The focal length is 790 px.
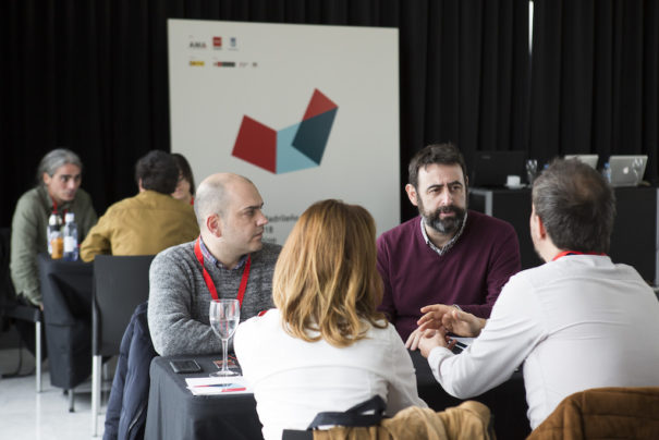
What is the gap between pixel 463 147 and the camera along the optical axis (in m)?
7.09

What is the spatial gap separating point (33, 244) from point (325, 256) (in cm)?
340

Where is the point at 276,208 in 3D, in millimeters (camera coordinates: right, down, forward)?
(-409, -88, 6055)

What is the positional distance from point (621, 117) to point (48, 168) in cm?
544

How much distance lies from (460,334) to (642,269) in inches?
199

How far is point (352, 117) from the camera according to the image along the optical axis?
246 inches

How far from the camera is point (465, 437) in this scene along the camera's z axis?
1.47m

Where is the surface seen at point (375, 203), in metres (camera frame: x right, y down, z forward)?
(0.37, -0.14, 6.37)

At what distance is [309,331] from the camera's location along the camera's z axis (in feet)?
5.39

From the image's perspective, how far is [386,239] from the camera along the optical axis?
296 centimetres

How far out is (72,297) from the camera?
4.04 m

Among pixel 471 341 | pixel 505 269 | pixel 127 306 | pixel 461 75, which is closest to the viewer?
pixel 471 341

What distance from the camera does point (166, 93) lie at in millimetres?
6078

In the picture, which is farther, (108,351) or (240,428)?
(108,351)

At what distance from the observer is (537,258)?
21.3 ft

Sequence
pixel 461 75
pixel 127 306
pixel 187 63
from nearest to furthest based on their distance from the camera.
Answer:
pixel 127 306 < pixel 187 63 < pixel 461 75

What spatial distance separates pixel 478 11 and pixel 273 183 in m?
2.54

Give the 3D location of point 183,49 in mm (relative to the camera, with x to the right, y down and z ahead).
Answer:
(-1056, -1234, 5711)

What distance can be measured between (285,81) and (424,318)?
402 centimetres

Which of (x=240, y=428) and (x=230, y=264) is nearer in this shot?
(x=240, y=428)

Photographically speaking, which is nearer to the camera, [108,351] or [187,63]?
[108,351]

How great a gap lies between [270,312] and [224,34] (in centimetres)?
443

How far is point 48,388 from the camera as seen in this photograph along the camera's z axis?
4.48 metres
